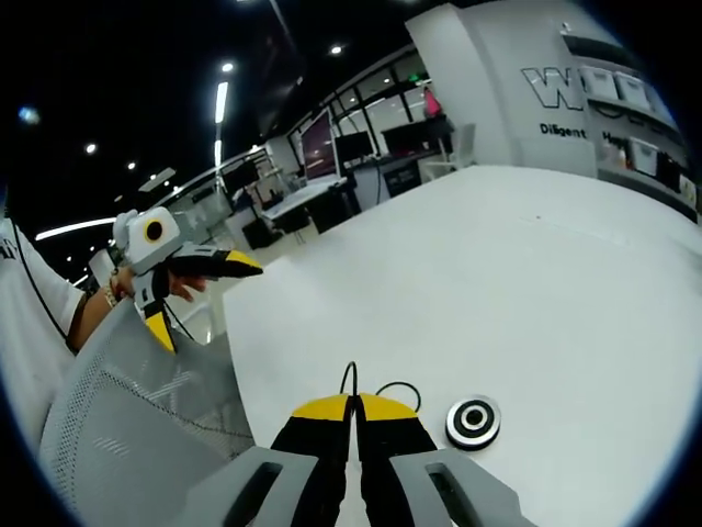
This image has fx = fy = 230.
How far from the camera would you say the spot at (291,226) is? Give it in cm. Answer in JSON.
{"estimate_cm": 314.6}

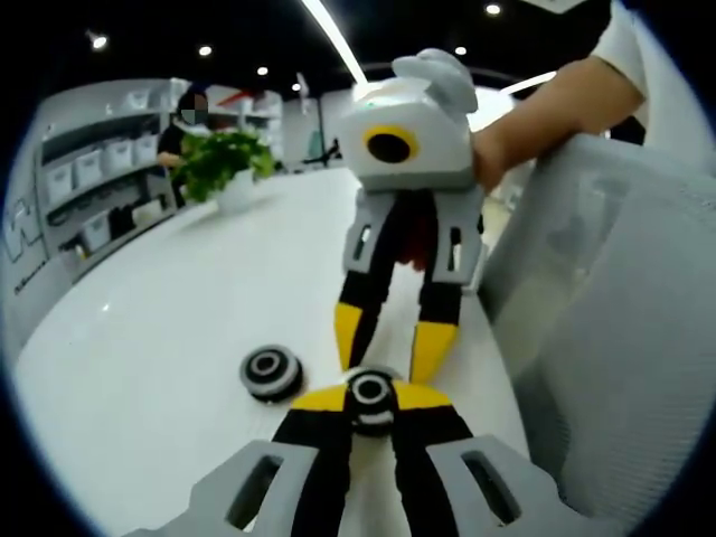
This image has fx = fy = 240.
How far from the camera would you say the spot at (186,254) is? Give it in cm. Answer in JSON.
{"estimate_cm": 39.4}

